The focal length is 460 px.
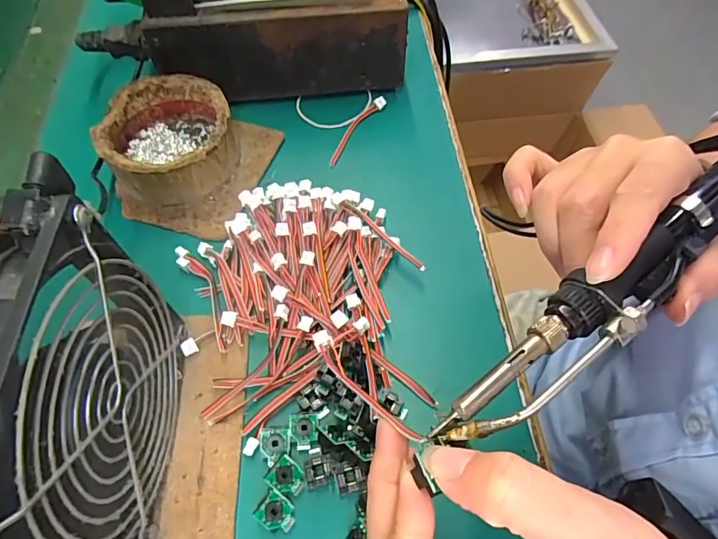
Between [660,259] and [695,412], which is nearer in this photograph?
[660,259]

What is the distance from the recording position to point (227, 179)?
1.046 feet

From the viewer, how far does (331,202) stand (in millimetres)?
297

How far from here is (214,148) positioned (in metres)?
0.295

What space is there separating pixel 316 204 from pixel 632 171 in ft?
0.580

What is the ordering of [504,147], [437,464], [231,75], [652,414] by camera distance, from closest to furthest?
[437,464], [652,414], [231,75], [504,147]

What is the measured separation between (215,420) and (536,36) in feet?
3.656

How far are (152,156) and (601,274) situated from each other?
29.1 centimetres

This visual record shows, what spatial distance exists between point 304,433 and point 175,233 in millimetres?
158

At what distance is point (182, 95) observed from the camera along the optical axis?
0.328 m

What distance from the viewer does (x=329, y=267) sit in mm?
281

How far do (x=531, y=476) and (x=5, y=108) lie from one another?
44.3 centimetres

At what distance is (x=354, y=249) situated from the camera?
0.283 m

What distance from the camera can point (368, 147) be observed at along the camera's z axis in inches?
14.27

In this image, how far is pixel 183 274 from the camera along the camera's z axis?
290 mm

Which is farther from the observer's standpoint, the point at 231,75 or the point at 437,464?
the point at 231,75

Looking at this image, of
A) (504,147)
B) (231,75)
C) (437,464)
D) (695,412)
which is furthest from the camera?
(504,147)

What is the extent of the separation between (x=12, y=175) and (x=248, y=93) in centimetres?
17.9

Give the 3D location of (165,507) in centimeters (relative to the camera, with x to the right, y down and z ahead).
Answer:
(-9.2, 11.4, 22.2)

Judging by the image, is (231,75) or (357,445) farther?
(231,75)

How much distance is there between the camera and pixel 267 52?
1.082ft

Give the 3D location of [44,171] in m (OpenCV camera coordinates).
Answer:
(-0.107, -0.033, 0.161)

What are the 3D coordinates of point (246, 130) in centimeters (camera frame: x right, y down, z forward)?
(-8.3, -10.3, 34.6)
